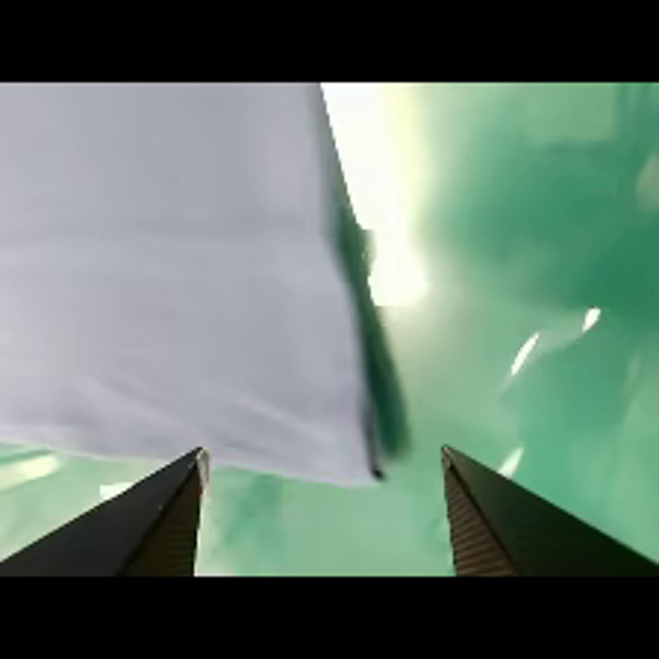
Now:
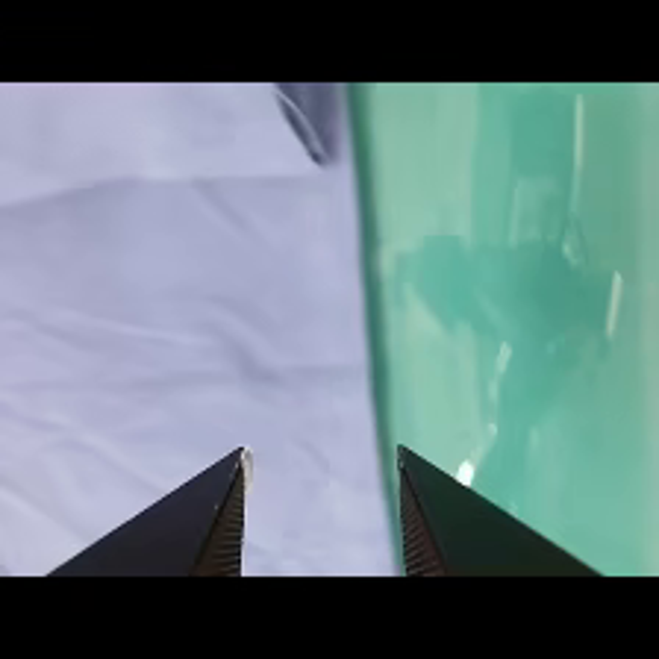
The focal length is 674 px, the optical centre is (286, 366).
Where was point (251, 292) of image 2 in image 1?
out of view
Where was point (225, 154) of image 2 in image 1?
out of view
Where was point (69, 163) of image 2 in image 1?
out of view
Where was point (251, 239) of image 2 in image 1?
out of view
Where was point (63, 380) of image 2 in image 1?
out of view
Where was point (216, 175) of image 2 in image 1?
out of view
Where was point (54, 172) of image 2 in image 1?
out of view
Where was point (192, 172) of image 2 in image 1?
out of view
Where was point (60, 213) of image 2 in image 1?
out of view
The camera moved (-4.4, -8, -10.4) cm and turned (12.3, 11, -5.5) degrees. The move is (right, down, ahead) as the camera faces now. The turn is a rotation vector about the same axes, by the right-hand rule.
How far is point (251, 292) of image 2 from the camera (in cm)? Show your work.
Match in image 1: out of view, so can't triangulate
Estimated depth ≈ 29.3 cm
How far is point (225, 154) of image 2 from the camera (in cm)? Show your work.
Match in image 1: out of view, so can't triangulate
Estimated depth ≈ 27.6 cm
